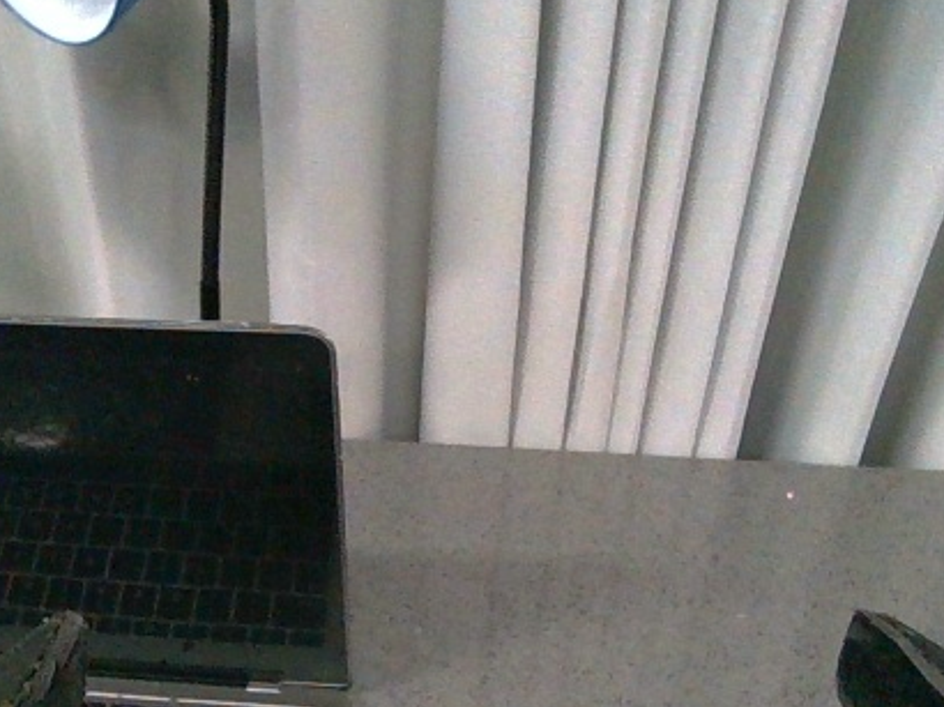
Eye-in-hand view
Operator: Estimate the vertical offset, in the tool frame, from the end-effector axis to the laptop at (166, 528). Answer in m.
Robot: Down: 0.138 metres
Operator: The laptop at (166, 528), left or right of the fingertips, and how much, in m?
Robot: Left: 0.088 metres
